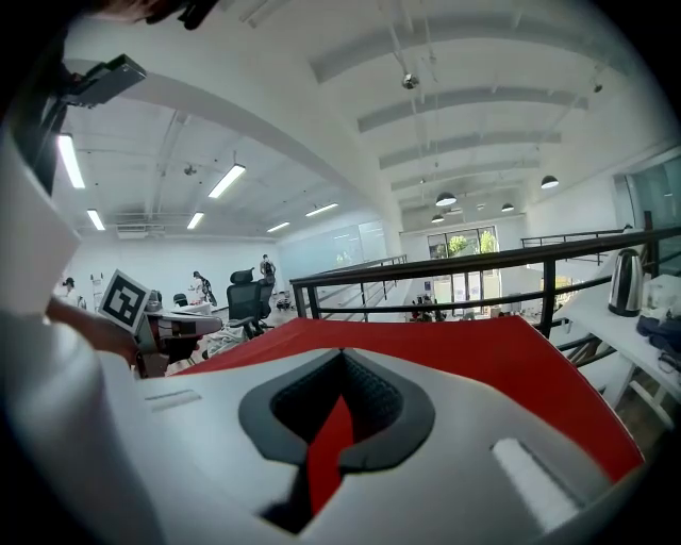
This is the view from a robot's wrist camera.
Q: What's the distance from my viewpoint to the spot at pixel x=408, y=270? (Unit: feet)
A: About 2.5 feet
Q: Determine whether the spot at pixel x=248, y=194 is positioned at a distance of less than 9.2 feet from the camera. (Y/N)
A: N
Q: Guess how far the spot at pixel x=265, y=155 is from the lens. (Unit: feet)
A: About 9.8 feet
